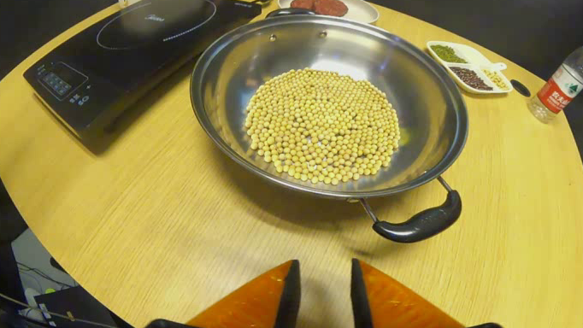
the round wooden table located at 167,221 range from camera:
0.216 meters
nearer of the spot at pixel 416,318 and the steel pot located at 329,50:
The spot at pixel 416,318
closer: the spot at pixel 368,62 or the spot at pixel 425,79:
The spot at pixel 425,79
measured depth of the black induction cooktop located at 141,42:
0.297 meters
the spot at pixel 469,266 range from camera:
0.198 meters
